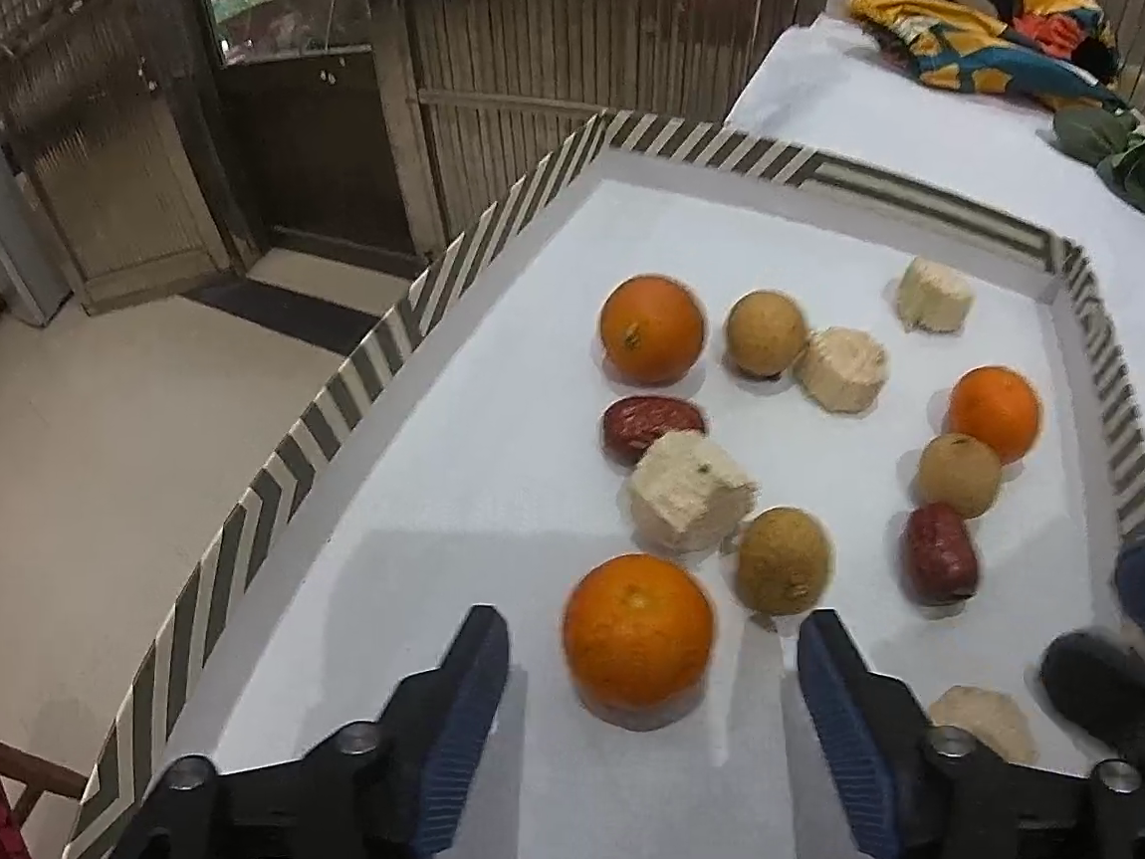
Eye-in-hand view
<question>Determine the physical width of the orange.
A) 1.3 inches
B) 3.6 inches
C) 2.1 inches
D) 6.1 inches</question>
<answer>A</answer>
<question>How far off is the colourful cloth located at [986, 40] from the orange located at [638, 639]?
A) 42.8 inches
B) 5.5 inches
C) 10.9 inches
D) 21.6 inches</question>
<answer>D</answer>
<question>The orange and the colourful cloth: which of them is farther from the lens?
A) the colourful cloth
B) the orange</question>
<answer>A</answer>
